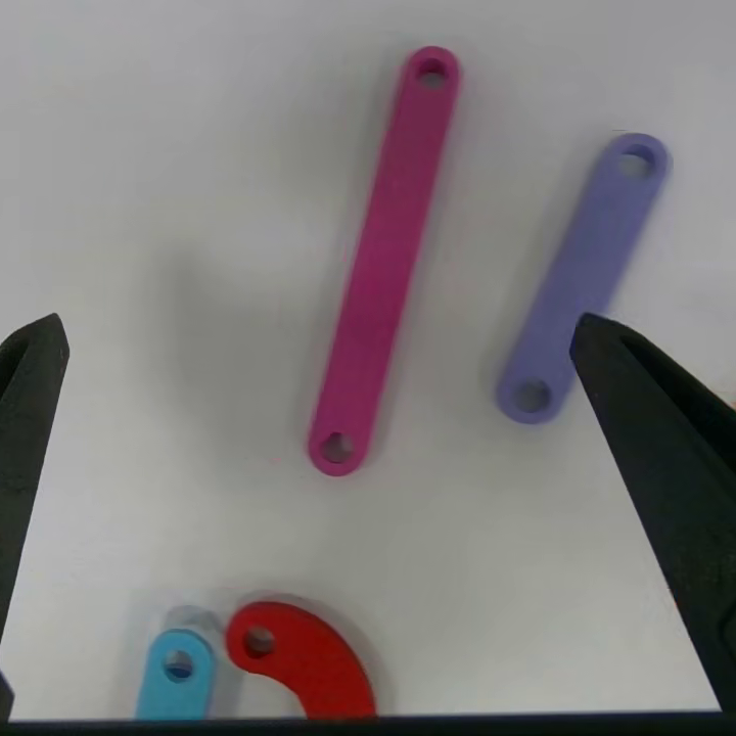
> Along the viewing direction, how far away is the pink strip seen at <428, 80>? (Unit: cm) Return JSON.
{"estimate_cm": 19.9}
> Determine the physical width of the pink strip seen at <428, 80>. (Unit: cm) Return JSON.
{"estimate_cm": 1.7}
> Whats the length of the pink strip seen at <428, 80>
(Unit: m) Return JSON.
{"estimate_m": 0.128}
